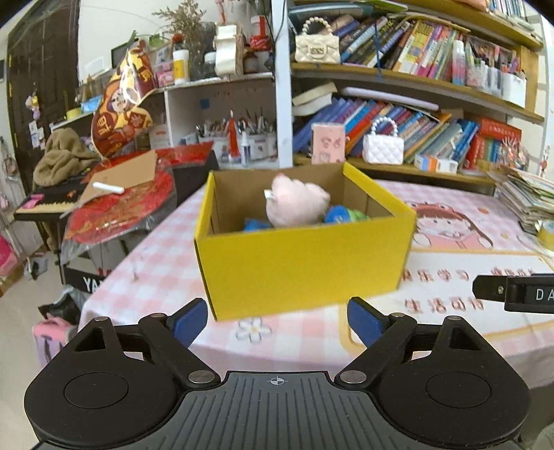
### What depth would a depth sensor at the camera report for pixel (499, 257)? I need it in m.
0.359

### Quick one: pixel (137, 162) nearer the lens than pixel (83, 144)?
Yep.

### In this photo, does pixel (428, 92) lie less than 1 meter from the point the shot was taken from?
Yep.

### Report the depth value at pixel (476, 256). I need it in m.
0.371

### How much distance lies between pixel (440, 280) and pixel (137, 162), point to point? I need it in m.
0.832

### what is distance of pixel (483, 234) to the camera
I need it in m.
0.435

### What's the depth of pixel (440, 280) in this frame? I need it in m.
0.328

